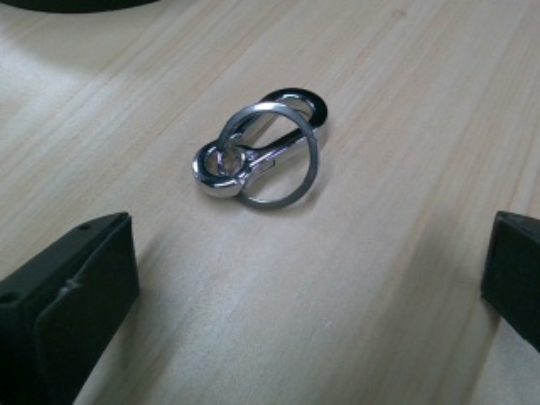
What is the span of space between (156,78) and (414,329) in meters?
0.116

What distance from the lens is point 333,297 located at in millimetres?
96

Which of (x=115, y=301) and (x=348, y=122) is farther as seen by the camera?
(x=348, y=122)

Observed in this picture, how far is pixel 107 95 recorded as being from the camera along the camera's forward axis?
0.128 m

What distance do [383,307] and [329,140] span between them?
0.179 feet

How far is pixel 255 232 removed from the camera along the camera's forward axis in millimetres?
105

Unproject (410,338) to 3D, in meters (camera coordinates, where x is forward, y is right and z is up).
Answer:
(0.091, 0.035, -0.034)

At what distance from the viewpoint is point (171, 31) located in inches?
5.65

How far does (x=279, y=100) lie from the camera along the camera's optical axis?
0.406ft

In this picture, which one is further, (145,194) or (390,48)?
(390,48)

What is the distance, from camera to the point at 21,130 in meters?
0.121

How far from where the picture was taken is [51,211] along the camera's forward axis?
0.354 ft

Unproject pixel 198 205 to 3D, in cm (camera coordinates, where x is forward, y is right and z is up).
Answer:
(10.9, -2.1, -0.1)

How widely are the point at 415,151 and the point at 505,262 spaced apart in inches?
1.96

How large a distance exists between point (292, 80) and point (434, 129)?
0.052 meters

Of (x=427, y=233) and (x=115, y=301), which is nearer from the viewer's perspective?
(x=115, y=301)

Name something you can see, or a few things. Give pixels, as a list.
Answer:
- keyring clip [265,152]

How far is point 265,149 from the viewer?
10.9 centimetres
